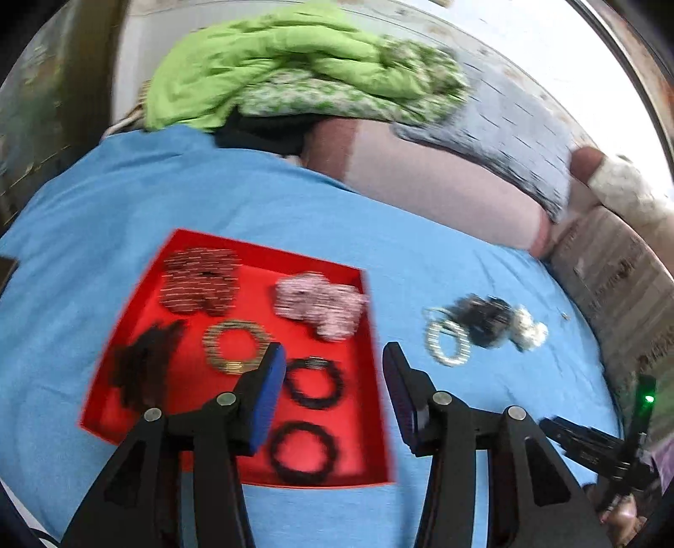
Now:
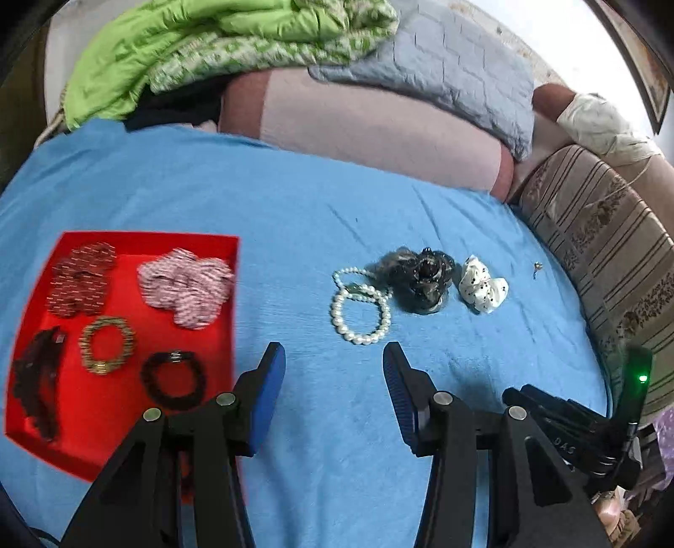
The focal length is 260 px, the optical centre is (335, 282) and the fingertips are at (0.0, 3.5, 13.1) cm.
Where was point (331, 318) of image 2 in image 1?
[425, 343]
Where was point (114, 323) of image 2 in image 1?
[247, 327]
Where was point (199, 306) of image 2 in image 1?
[345, 323]
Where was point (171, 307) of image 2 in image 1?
[315, 320]
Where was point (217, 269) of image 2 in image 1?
[353, 294]
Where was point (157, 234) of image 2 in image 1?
[290, 254]
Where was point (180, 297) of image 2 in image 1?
[324, 312]
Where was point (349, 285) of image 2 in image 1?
[437, 320]
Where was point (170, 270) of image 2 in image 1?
[312, 288]
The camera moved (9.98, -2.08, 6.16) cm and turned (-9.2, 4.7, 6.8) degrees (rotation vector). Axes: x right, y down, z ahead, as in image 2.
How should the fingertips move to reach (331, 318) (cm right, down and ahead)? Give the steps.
Same point in image 1: (425, 343)
Lens distortion: too large to triangulate
Estimated depth ≈ 26.0 cm
Right of the camera = (x - centre x) · depth / focal length = (331 - 335) · 26.0 / 260 = -0.4 cm
Down from the camera = (y - centre y) · depth / focal length = (318 - 282) · 26.0 / 260 = 3.6 cm
From the fingertips = (right, down, depth) - fingertips = (-0.4, 3.6, 26.0) - (0.0, 3.5, 13.1) = (-0.4, 0.1, 12.9) cm
Between the fingers? no
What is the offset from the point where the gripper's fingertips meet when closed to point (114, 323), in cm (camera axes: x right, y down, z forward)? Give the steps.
Same point in image 1: (247, 327)
Lens distortion: too large to triangulate
Estimated depth ≈ 17.0 cm
Right of the camera ≈ -20.1 cm
Down from the camera ≈ 3.8 cm
From the fingertips = (right, down, depth) - fingertips = (-20.1, 3.8, 17.0) - (0.0, 3.5, 13.1) = (-20.1, 0.3, 3.9) cm
Between the fingers? no
